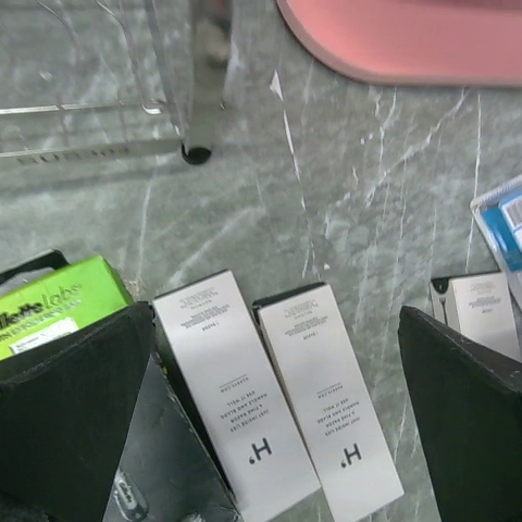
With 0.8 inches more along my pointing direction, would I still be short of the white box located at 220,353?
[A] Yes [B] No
A
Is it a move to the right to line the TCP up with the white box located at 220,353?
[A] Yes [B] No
B
